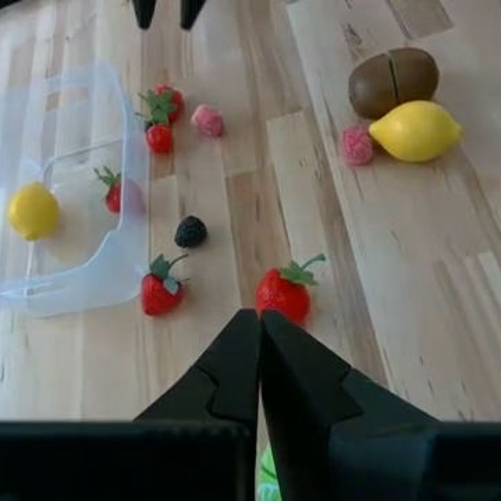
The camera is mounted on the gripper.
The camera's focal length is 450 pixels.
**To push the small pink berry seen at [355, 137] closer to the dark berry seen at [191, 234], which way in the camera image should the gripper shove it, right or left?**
left

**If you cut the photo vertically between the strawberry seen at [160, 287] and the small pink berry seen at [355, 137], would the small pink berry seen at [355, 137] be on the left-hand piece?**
no

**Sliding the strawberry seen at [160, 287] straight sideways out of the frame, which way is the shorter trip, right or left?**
left

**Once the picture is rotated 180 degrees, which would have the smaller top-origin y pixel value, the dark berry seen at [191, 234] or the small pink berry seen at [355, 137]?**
the dark berry

